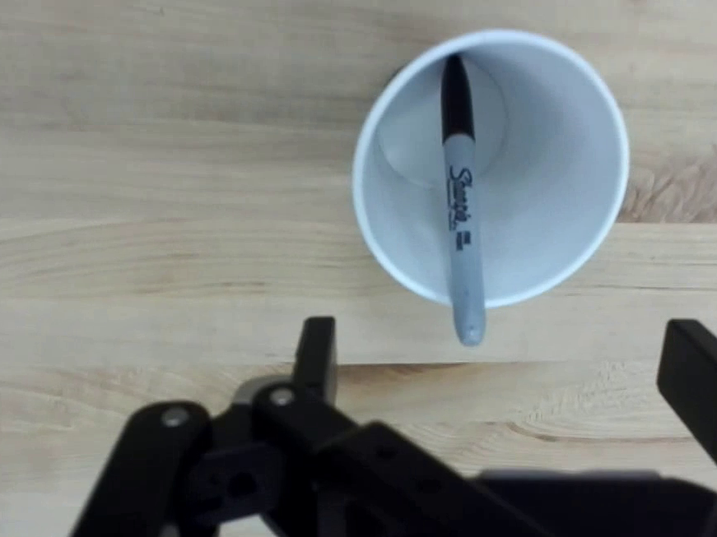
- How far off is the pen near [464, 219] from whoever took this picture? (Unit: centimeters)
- 21.1 cm
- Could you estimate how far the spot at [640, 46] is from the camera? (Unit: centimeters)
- 27.7 cm
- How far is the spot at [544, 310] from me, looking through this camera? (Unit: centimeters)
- 33.5 cm
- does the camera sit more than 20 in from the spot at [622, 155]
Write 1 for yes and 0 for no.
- 0
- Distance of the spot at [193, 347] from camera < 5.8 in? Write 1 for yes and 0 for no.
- 0
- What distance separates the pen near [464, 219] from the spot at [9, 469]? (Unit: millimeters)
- 319 mm
